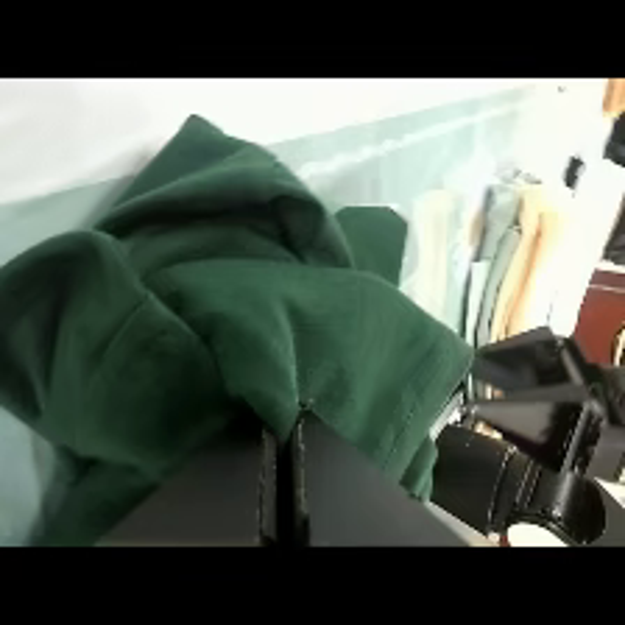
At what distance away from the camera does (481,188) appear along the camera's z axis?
670mm

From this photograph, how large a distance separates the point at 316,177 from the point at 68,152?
0.177 m

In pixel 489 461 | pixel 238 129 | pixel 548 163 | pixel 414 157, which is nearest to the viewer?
pixel 238 129

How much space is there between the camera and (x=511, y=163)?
0.749m

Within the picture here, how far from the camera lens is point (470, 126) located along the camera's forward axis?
0.588 m

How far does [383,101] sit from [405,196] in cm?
9.2

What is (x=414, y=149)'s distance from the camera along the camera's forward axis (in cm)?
48.9

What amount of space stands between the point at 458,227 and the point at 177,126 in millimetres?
425

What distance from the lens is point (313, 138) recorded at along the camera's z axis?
359 mm

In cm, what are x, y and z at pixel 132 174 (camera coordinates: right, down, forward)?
(-5.9, -5.6, 25.0)

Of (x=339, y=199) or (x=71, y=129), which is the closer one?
(x=71, y=129)

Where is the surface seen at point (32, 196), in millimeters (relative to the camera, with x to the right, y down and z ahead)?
(-83, -40, 214)

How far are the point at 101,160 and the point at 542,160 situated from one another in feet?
2.580

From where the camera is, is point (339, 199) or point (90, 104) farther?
point (339, 199)

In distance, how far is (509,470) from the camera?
665 mm

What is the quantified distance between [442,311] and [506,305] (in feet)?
0.386

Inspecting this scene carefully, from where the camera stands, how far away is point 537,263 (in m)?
0.716

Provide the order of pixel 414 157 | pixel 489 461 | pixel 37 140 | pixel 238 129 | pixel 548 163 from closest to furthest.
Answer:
1. pixel 37 140
2. pixel 238 129
3. pixel 414 157
4. pixel 489 461
5. pixel 548 163

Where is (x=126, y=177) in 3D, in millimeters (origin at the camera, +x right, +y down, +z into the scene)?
(-61, -54, 248)

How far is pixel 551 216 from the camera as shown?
2.280 feet

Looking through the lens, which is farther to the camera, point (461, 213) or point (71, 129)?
point (461, 213)

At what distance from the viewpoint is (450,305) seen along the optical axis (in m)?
0.678

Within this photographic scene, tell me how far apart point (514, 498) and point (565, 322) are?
1.932 ft
